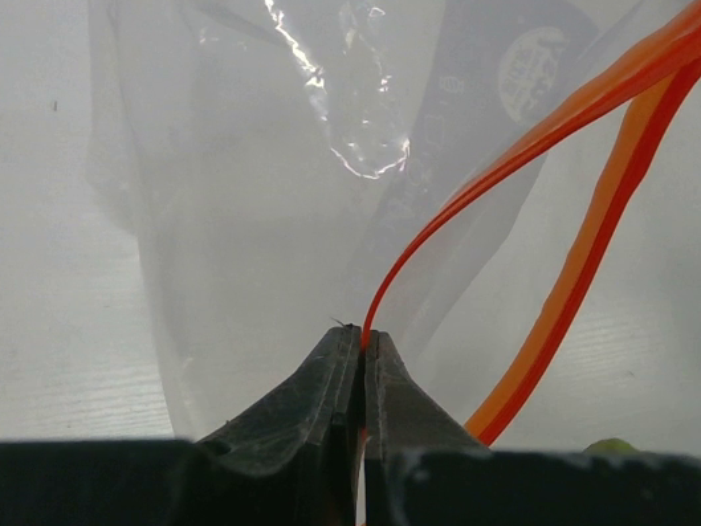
For the log: distance between the dark panel at pixel [476, 123] and the round pale emblem at pixel [537, 62] (inches)? Answer: 3 inches.
Please tell me whether the spot at pixel [115, 480] or the dark panel at pixel [476, 123] is farther from the camera. Answer: The dark panel at pixel [476, 123].
the depth at the spot at pixel [289, 486] (inches)? Answer: 2 inches.
